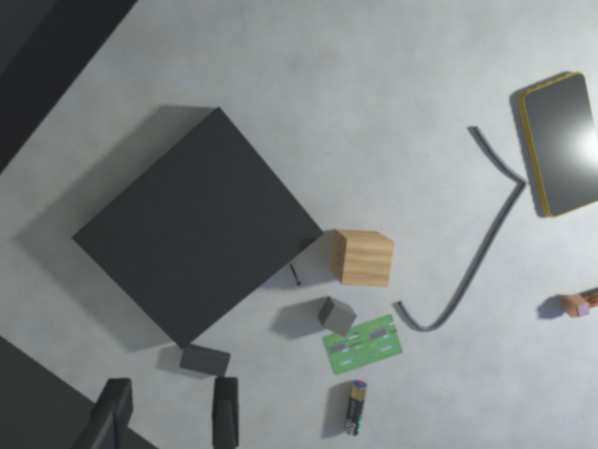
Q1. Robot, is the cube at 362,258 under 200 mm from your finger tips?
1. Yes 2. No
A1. 2.

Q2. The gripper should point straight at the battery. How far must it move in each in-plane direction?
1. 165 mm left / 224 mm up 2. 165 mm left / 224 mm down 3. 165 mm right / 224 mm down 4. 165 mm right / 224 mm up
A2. 3.

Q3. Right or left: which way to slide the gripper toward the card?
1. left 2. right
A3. 2.

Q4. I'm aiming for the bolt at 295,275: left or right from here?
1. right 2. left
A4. 1.

